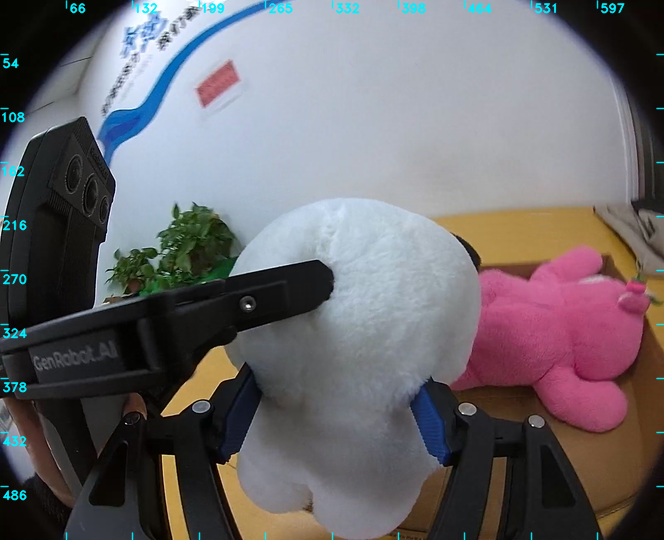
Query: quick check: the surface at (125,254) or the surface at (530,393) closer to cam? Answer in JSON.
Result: {"value": "surface at (530,393)"}
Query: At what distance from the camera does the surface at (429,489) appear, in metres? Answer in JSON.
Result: {"value_m": 0.189}
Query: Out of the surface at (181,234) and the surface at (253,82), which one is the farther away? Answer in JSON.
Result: {"value": "surface at (181,234)"}
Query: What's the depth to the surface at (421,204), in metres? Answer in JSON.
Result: {"value_m": 0.739}
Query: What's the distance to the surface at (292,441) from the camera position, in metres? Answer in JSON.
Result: {"value_m": 0.101}
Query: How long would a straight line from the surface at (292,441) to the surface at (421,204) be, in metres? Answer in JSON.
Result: {"value_m": 0.776}
